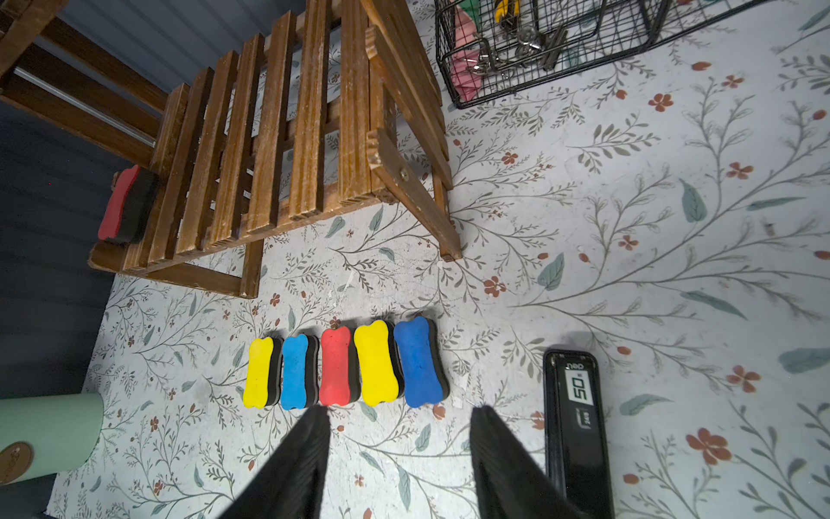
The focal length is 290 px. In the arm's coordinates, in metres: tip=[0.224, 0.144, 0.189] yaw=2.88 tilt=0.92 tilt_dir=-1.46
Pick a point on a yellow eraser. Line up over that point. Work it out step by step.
Yellow eraser: at (373, 337)
Spot straight below the gripper: (496, 392)
Offset right in the picture ≈ -0.110 m
Offset up in the picture ≈ 0.045 m
Picture right, in the arm's axes = (cos(yaw), sin(yaw)) = (cos(2.88), sin(2.88)) = (-0.966, 0.259)
Picture up, in the arm's axes = (-sin(yaw), cos(yaw)) = (-0.259, -0.966)
Move = offset right × picture right + offset up × picture up = -0.110 × (-0.966, 0.259) + 0.045 × (-0.259, -0.966) = (0.095, -0.072) m
Goal = tip + move = (0.224, 0.144) + (0.095, -0.072) = (0.319, 0.072) m
Length of the move = √(0.095² + (-0.072)²) = 0.119 m
Already lined up (within 0.02 m)? 0.119 ≥ 0.02, so no
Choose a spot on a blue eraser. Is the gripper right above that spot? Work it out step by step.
Blue eraser: at (425, 379)
Spot straight below the gripper: (496, 392)
Offset right in the picture ≈ -0.055 m
Offset up in the picture ≈ 0.010 m
Picture right, in the arm's axes = (cos(yaw), sin(yaw)) = (cos(2.88), sin(2.88)) = (-0.966, 0.259)
Picture up, in the arm's axes = (-sin(yaw), cos(yaw)) = (-0.259, -0.966)
Move = offset right × picture right + offset up × picture up = -0.055 × (-0.966, 0.259) + 0.010 × (-0.259, -0.966) = (0.051, -0.024) m
Goal = tip + move = (0.224, 0.144) + (0.051, -0.024) = (0.275, 0.120) m
Length of the move = √(0.051² + (-0.024)²) = 0.056 m
Lined up (within 0.02 m)? 0.056 ≥ 0.02, so no
